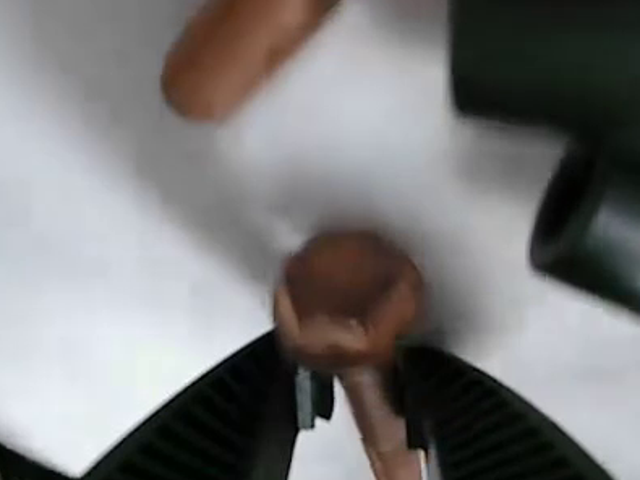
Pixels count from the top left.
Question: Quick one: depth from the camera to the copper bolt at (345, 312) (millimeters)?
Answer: 108 millimeters or so.

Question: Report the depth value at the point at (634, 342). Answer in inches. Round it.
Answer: Its depth is about 4 inches.

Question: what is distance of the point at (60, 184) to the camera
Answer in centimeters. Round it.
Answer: Looks like 14 centimeters.

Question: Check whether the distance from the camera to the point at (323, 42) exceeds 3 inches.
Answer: yes

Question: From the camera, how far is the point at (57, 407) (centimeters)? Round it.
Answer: Somewhere near 20 centimeters.

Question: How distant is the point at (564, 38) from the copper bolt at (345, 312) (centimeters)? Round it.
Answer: Around 5 centimeters.

